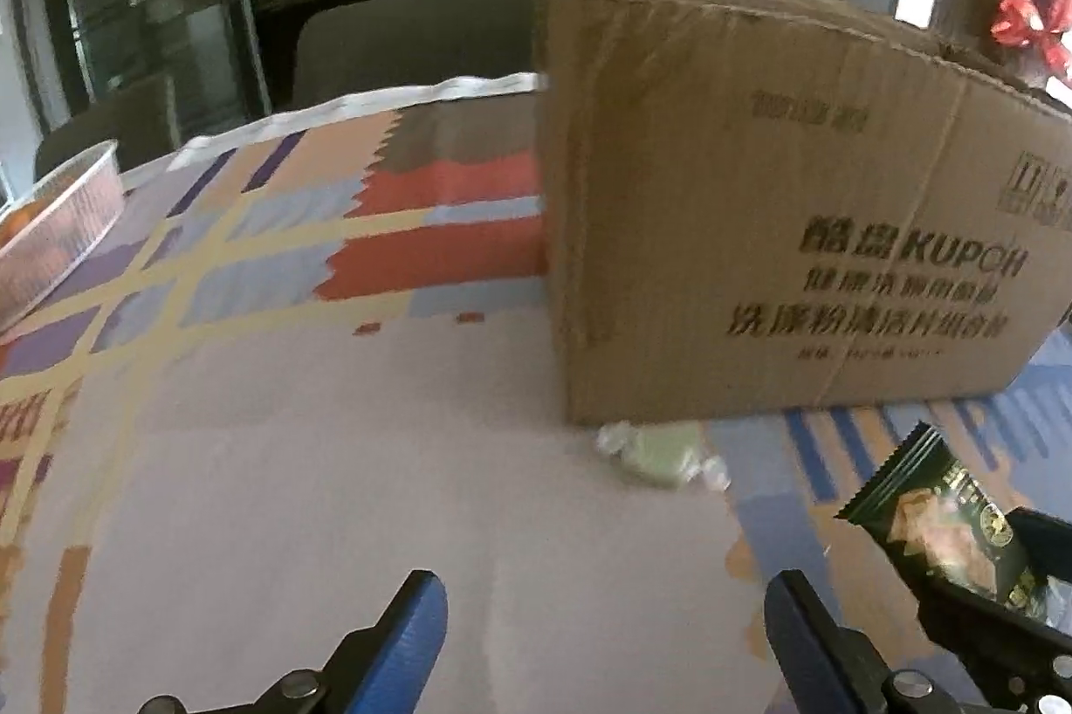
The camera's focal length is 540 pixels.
the pale wrapped sweet seen at column 657, row 452 length ... 46 mm
the cardboard box seen at column 797, row 238 z-depth ... 137 mm
distance camera to the bench seen at column 264, row 456 ... 188 mm
the pale wrapped sweet seen at column 657, row 452 z distance from camera ... 188 mm
